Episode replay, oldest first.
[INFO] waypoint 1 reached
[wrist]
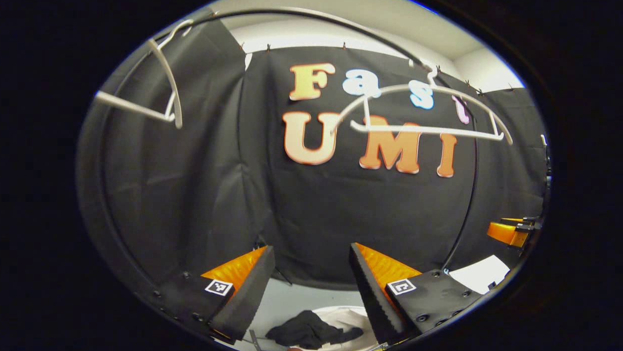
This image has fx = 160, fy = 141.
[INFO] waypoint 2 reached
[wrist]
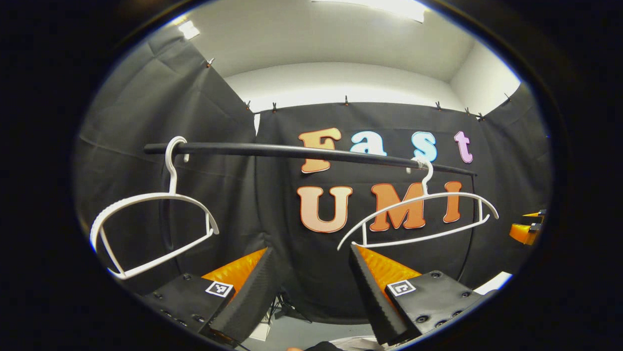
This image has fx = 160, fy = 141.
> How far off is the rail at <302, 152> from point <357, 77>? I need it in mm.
2782 mm
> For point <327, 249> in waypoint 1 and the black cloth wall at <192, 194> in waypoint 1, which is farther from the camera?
point <327, 249> in waypoint 1
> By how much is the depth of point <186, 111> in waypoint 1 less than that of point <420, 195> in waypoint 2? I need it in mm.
322 mm
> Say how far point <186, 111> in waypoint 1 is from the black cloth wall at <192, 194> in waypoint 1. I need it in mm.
410 mm
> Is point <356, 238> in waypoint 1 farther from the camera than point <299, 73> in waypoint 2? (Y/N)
N
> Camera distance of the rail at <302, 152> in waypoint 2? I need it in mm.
214 mm
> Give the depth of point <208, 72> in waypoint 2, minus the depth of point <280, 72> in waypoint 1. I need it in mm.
-265 mm
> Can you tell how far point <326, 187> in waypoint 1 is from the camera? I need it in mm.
861 mm
